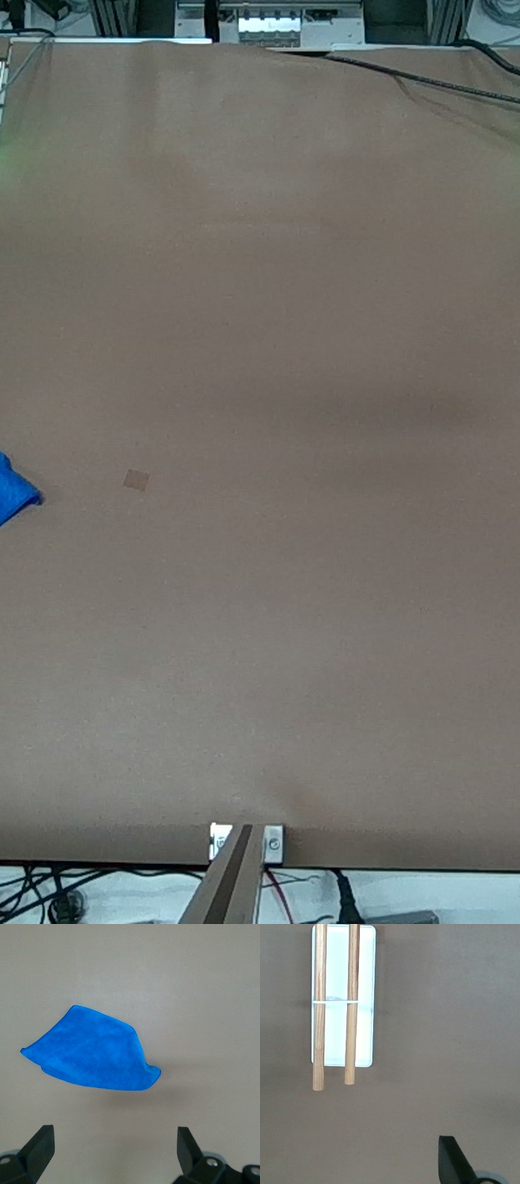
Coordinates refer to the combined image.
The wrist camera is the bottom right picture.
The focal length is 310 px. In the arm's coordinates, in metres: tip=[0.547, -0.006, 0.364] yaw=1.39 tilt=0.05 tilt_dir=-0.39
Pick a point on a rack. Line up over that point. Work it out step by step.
Rack: pixel (352, 1024)
Going straight down, the gripper lands at: (365, 1035)
Error right in the image ≈ -0.017 m
Error up in the image ≈ 0.030 m
Image right, in the arm's axes = (cos(yaw), sin(yaw)) = (cos(1.39), sin(1.39)) = (0.180, 0.984)
Image up, in the arm's axes = (-sin(yaw), cos(yaw)) = (-0.984, 0.180)
Move = error right × image right + error up × image up = -0.017 × (0.180, 0.984) + 0.030 × (-0.984, 0.180) = (-0.033, -0.011) m
Goal = tip + move = (0.547, -0.006) + (-0.033, -0.011) = (0.514, -0.017) m
Length of the move = √((-0.033)² + (-0.011)²) = 0.035 m
Lined up before moving (within 0.02 m)? 0.035 ≥ 0.02, so no
